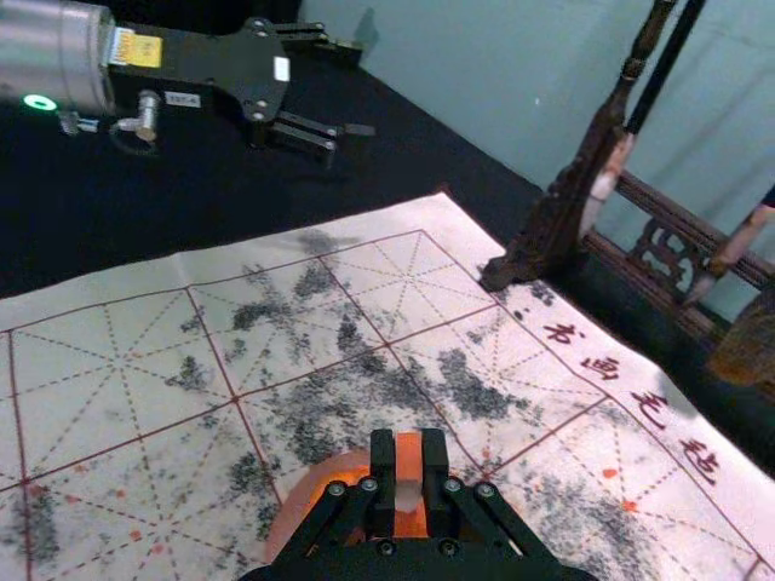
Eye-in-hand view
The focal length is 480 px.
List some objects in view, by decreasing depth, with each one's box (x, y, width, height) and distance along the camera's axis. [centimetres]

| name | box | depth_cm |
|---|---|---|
| calligraphy brush | [578, 0, 128, 241] | 28.8 |
| white calligraphy practice cloth | [0, 194, 775, 387] | 24.7 |
| calligraphy brush | [682, 186, 93, 121] | 23.0 |

